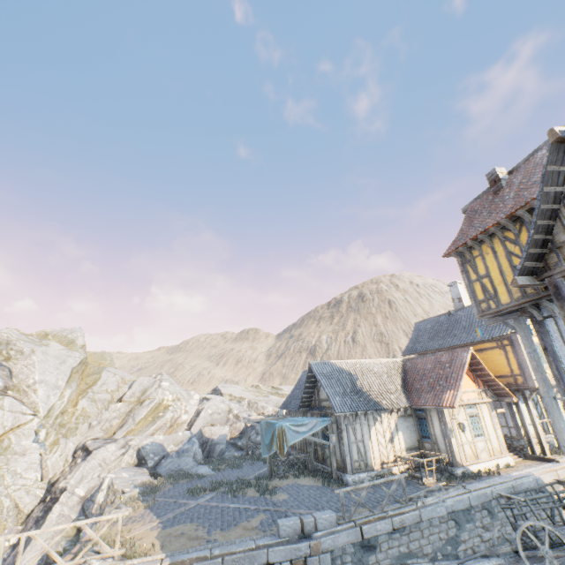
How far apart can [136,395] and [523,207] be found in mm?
30660

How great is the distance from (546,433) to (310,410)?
594 inches

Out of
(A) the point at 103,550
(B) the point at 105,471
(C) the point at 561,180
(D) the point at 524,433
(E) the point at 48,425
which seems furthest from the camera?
(E) the point at 48,425

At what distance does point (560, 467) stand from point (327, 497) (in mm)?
12332

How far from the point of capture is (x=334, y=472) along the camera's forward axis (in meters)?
15.2

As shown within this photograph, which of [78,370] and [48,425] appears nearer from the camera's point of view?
[48,425]

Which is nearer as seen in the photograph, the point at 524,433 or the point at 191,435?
the point at 524,433

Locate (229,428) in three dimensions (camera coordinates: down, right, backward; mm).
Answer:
(13568, -4878, -26234)

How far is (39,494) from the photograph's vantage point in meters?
18.6

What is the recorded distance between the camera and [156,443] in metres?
21.8

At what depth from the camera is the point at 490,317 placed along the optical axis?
11641mm

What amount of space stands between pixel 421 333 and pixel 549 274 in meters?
18.9

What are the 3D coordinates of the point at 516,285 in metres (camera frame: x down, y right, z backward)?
(0.09, 6.49, -7.82)

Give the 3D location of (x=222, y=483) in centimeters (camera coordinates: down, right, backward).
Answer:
(1130, -335, -1590)

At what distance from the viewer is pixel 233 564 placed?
880cm

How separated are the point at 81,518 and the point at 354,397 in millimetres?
17041

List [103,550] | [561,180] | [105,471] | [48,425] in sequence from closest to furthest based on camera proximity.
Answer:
[561,180] < [103,550] < [105,471] < [48,425]

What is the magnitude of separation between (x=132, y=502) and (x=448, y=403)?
16799 millimetres

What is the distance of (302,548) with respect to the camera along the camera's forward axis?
365 inches

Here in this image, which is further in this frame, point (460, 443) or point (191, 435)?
point (191, 435)

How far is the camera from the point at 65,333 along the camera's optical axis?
1123 inches

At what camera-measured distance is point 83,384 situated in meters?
26.4

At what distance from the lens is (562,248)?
7.22 m
